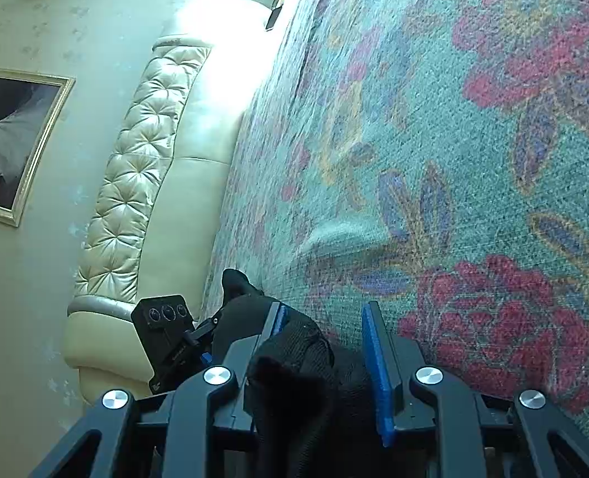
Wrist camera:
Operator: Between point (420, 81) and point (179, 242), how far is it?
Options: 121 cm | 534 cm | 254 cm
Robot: 121 cm
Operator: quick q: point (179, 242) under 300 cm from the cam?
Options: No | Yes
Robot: Yes
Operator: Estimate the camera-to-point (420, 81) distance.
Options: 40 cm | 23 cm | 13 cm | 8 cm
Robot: 13 cm
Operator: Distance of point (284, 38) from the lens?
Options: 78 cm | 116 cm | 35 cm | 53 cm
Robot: 78 cm
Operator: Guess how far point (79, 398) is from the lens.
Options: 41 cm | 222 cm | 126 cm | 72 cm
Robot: 126 cm
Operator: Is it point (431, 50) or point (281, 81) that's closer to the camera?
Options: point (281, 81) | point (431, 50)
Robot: point (431, 50)
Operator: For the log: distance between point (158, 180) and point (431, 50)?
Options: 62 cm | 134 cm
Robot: 134 cm
